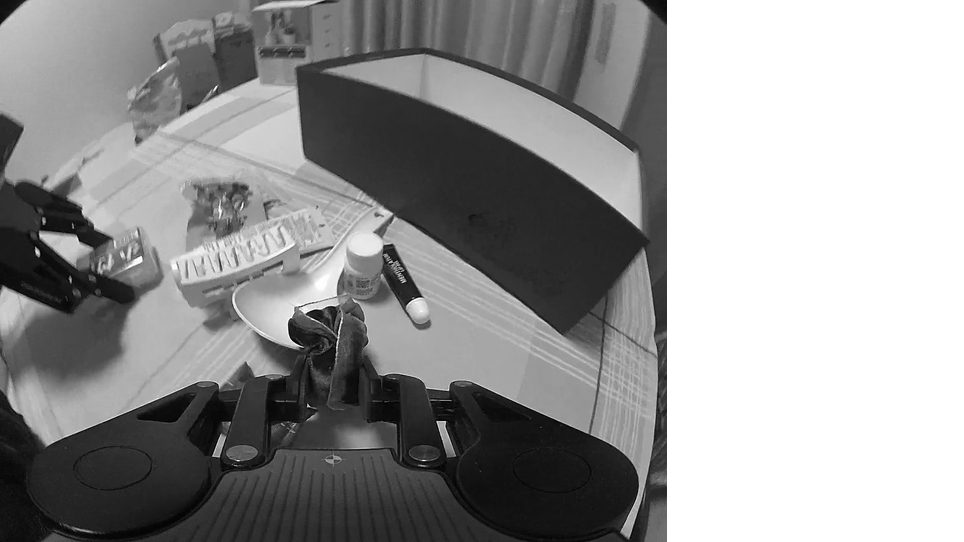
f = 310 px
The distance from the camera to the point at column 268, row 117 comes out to 42cm.
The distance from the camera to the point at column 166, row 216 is 29cm.
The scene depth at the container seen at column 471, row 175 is 19cm.
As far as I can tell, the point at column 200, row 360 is 20cm from the camera.
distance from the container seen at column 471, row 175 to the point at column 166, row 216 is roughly 29cm
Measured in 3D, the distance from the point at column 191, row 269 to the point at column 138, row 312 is 8cm.
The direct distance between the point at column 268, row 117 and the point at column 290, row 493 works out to 49cm.
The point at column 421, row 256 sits 25cm from the camera.
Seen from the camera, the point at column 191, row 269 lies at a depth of 19cm.
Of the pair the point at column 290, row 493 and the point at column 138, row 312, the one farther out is the point at column 138, row 312.
